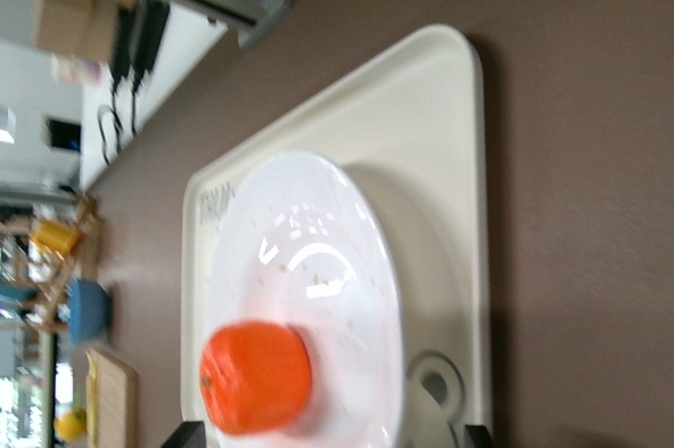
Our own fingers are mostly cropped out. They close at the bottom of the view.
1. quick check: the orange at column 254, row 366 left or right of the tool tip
left
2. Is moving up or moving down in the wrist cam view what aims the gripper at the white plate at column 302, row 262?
up
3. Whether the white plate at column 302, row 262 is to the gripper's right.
no
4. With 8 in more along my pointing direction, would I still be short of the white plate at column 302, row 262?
no
